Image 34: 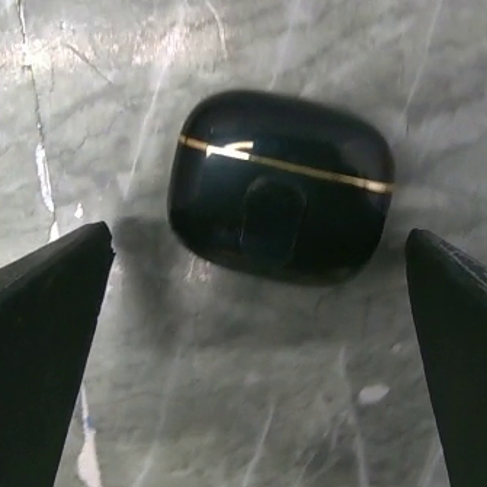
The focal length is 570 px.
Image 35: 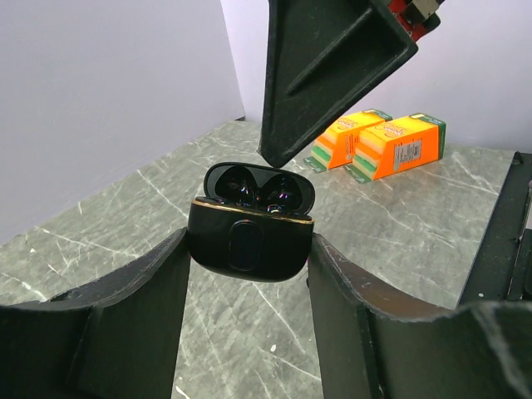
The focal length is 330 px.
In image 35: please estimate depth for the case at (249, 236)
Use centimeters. Around 13.1 centimeters
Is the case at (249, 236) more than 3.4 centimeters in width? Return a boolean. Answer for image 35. True
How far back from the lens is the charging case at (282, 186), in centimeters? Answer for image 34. Around 13.4 centimeters
